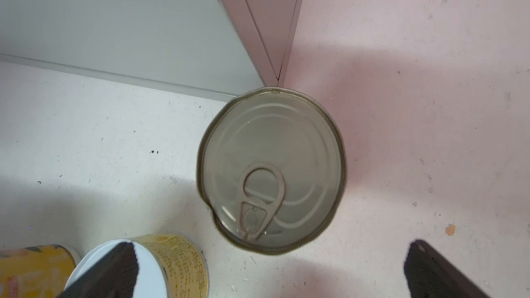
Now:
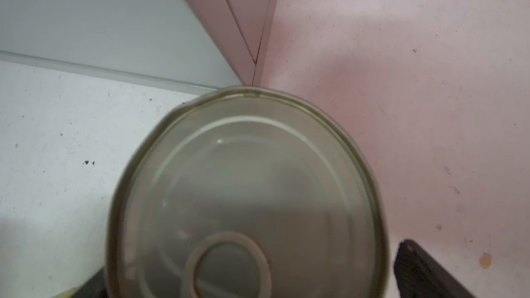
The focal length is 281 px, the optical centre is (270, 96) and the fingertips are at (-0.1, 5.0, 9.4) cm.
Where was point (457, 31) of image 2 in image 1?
[432, 57]
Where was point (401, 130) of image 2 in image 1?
[387, 131]
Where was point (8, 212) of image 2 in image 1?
[96, 187]
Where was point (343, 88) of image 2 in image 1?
[344, 100]
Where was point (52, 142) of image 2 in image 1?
[128, 136]
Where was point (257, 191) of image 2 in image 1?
[278, 147]
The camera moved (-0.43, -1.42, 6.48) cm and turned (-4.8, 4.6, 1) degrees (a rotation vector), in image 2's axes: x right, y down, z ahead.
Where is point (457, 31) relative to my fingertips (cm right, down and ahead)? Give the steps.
Match in image 1: (432, 57)
Lens distortion: small
Without the rotation = (432, 57) rotated by (4.8, -4.6, -1) degrees = (405, 32)
Shift in x = 405 − 457 = -52 px
Pixels from centre = 405 − 270 = 135 px
Depth = (focal length × move right − pixels from centre × move ahead) ÷ shift = (281 × (-0.43) − 135 × 6.48) ÷ (-52) = (-120.83 − 874.8) ÷ (-52) = -995.63 ÷ (-52) = 19.1 cm
Right of the camera ≈ 12.7 cm
Down from the camera ≈ -4.2 cm
From the fingertips = (right, down, depth) − fingertips = (12.7, -4.2, 19.1) − (-0.1, 5.0, 9.4) = (12.8, -9.2, 9.7) cm
If I closed now, would that point be between the fingertips? no
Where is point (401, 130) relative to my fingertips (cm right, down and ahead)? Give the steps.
Match in image 1: (387, 131)
Lens distortion: small
Without the rotation = (387, 131) rotated by (4.8, -4.6, -1) degrees = (361, 105)
Shift in x = 361 − 401 = -40 px
Pixels from centre = 361 − 270 = 91 px
Depth = (focal length × move right − pixels from centre × move ahead) ÷ shift = (281 × (-0.43) − 91 × 6.48) ÷ (-40) = (-120.83 − 589.68) ÷ (-40) = -710.51 ÷ (-40) = 17.8 cm
Right of the camera ≈ 8.3 cm
Down from the camera ≈ 2.0 cm
From the fingertips = (right, down, depth) − fingertips = (8.3, 2.0, 17.8) − (-0.1, 5.0, 9.4) = (8.4, -3.0, 8.4) cm
If I closed now, would that point be between the fingertips? no
